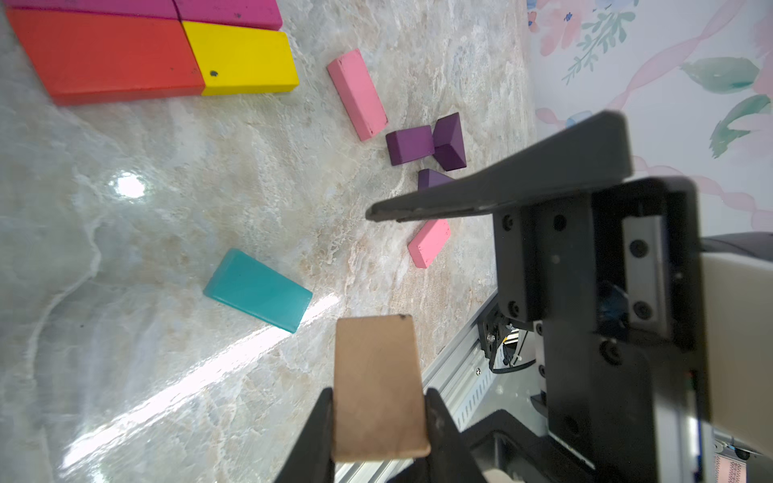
The real-world width of the pink block at column 347, row 69 is close to 3.0 cm.
Based on the photo, the length of the small matte teal block at column 245, row 284 is estimated at 6.1 cm.
The distance between the lens and the small matte teal block at column 245, row 284 is 16.3 cm.
